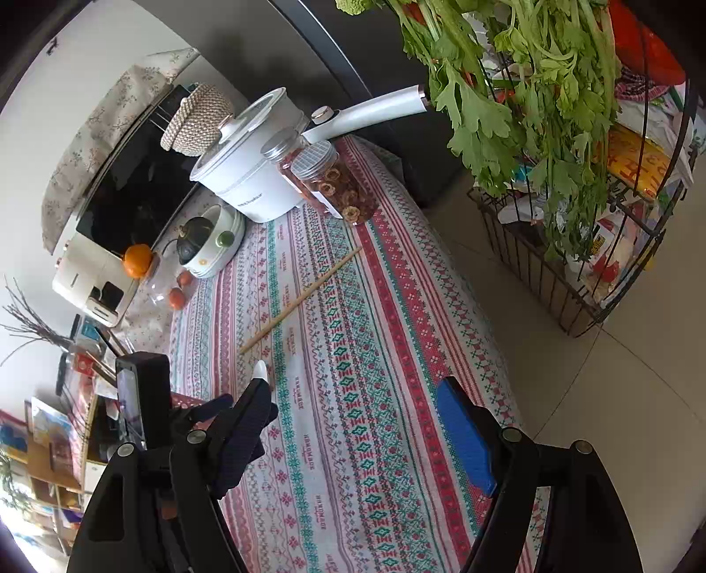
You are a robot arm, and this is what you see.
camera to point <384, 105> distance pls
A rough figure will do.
29 cm.

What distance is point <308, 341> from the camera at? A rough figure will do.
33 cm.

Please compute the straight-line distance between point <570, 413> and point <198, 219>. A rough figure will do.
84 cm.

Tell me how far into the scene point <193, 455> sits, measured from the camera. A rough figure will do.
6 cm.

